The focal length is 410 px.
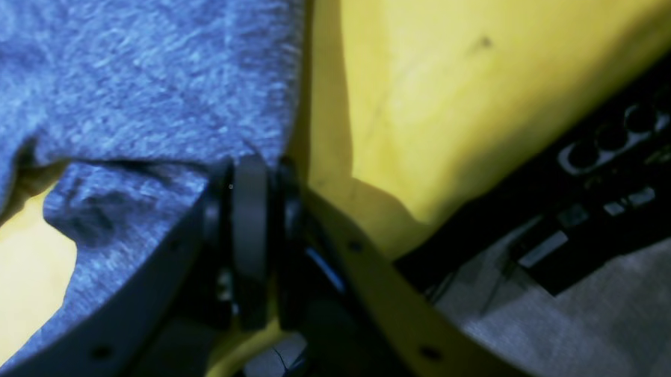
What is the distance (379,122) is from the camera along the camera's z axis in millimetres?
123

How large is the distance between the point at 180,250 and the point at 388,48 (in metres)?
0.083

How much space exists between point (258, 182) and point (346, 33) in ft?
0.198

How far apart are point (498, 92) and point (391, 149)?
0.101 feet

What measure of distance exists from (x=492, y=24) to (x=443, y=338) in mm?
86

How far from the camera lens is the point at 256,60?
11.9 centimetres

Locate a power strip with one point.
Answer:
(626, 125)

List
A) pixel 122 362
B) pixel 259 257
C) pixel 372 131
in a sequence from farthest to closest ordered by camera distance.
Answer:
pixel 372 131, pixel 259 257, pixel 122 362

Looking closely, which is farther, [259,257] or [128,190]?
[128,190]

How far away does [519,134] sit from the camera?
12.0cm

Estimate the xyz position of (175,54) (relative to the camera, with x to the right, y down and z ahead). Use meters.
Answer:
(-0.052, -0.044, 0.131)

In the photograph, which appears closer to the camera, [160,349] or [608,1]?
[160,349]

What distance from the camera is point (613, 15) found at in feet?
0.355

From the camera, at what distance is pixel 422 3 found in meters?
0.120

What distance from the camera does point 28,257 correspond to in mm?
168

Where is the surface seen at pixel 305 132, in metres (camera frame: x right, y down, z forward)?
(-0.009, -0.016, 0.122)

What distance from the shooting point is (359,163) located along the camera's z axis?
0.391 ft

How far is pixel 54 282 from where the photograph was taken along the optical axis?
162 millimetres
